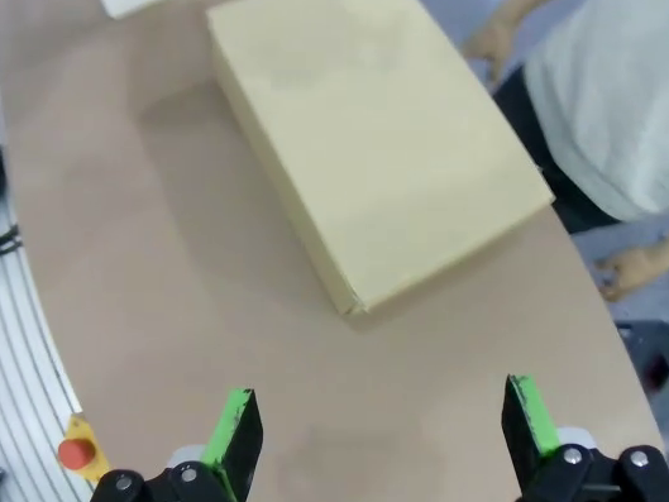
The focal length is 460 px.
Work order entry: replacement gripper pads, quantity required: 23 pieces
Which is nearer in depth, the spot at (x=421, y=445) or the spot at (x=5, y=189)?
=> the spot at (x=421, y=445)
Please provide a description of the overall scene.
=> A large pale yellow box rests on a brown tabletop, with the two black and green fingers of a gripper visible along the lower edge. A person in a light-coloured top and dark legwear stands beyond the table at the upper right. A red button on a yellow housing is at the lower left, beside a ribbed, light-coloured surface.
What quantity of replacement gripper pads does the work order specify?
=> 23 pieces
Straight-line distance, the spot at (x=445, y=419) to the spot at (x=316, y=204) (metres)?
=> around 0.269 m
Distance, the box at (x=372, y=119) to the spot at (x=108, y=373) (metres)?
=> around 0.374 m
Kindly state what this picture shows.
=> The picture shows an open robotic gripper over a brown table that holds a pale yellow box, with a person standing nearby.
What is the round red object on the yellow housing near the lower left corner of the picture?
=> A red push button
